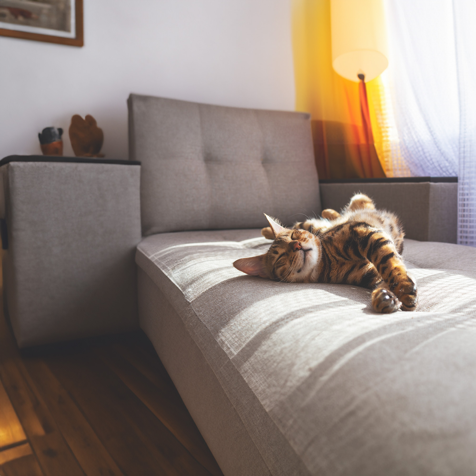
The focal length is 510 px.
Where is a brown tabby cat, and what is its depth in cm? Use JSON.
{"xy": [341, 253], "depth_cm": 129.6}
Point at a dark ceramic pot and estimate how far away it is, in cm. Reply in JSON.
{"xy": [51, 141], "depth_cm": 186.0}
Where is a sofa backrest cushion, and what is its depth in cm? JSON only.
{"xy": [220, 165], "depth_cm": 193.6}
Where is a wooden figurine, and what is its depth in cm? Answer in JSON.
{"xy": [85, 136], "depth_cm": 192.5}
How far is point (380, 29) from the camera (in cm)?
208.2
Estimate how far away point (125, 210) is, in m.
1.659
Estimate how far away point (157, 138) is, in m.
1.828
